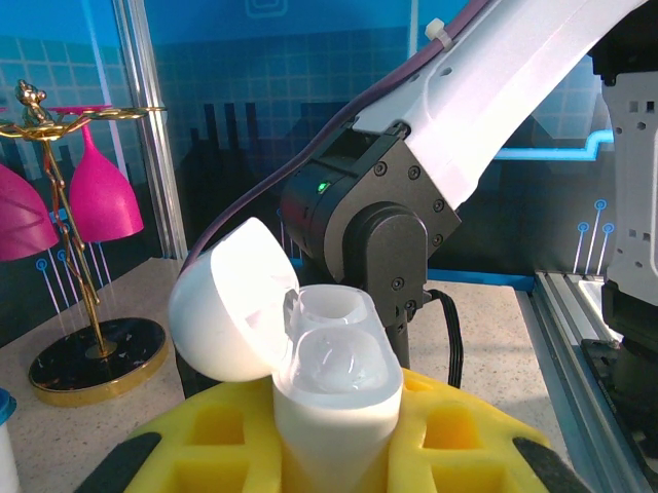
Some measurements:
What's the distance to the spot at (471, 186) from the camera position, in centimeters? 19.4 cm
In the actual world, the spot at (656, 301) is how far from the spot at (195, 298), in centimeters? 40.3 cm
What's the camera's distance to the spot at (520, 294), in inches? 26.2 in
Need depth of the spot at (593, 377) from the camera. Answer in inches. 17.6 in
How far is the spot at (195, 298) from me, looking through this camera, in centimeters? 7.1 cm
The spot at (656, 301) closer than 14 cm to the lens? No
